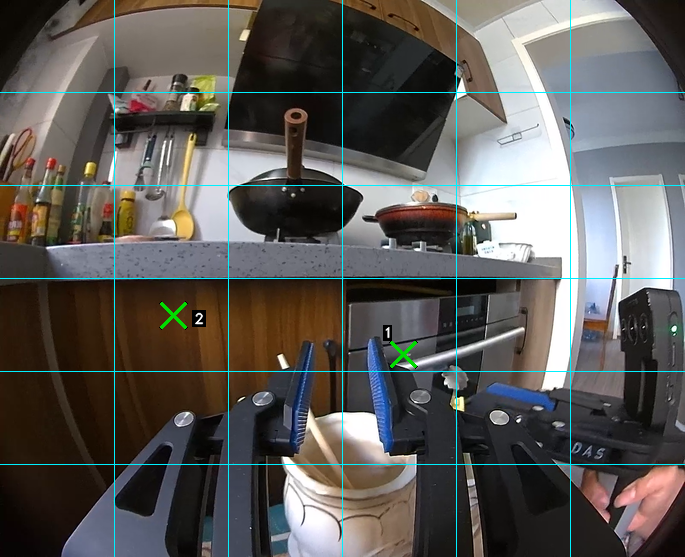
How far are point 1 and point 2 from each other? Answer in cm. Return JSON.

{"result_cm": 38.2}

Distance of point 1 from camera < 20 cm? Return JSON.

{"result": false}

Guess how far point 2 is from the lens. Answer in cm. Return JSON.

{"result_cm": 28.5}

